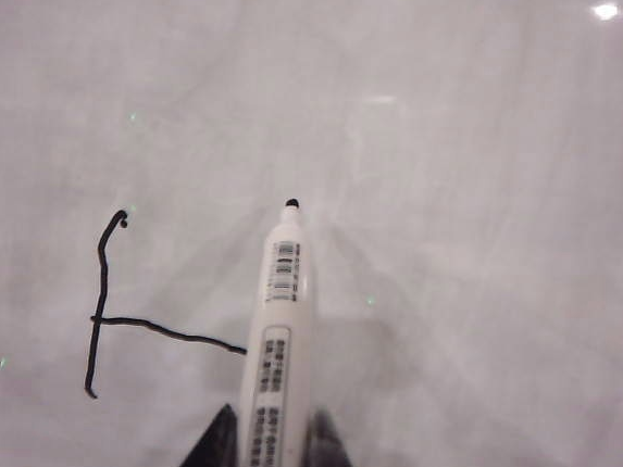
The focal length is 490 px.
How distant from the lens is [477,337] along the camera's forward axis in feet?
0.62

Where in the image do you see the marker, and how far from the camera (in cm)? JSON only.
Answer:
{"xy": [278, 351], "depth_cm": 10.6}

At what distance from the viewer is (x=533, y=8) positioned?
0.535ft

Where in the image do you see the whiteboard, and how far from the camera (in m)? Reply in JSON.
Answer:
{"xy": [484, 188], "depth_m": 0.177}

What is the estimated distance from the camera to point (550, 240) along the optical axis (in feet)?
0.59

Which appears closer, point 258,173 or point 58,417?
point 258,173

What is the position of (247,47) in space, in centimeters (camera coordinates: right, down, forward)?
(-2.3, -6.6, 17.5)

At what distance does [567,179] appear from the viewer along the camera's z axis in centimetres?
17.3

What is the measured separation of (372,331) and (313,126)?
8.2cm

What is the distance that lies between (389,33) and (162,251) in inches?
4.62

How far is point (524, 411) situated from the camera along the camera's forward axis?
0.637ft

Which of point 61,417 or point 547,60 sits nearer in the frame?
point 547,60

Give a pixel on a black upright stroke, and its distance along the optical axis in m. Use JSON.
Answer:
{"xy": [98, 308], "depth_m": 0.204}

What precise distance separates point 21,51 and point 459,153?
0.16 m

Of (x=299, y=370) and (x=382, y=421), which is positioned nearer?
(x=299, y=370)

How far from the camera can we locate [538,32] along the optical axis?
0.539ft

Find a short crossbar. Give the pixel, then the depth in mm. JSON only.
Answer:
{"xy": [170, 332], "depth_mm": 204}

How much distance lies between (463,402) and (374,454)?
4.3 cm

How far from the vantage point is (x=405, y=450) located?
204 millimetres

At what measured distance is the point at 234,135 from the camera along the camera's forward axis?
182 millimetres

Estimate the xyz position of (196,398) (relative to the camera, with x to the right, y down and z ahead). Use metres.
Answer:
(-0.048, 0.069, 0.209)
